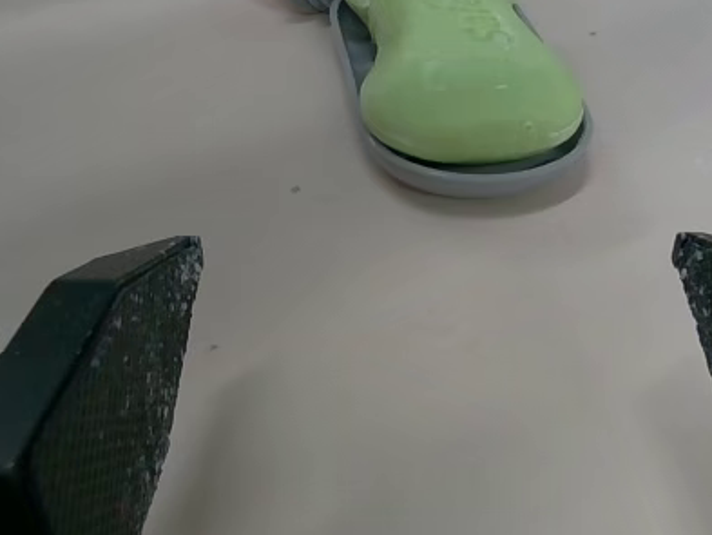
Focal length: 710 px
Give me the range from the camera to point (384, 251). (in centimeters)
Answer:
about 14.9cm
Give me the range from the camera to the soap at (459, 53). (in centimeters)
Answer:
about 15.4cm
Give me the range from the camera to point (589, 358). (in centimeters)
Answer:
about 12.9cm
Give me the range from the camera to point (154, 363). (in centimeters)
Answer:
about 8.6cm
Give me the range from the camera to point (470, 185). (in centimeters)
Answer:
about 15.7cm
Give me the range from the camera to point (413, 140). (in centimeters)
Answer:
about 15.6cm
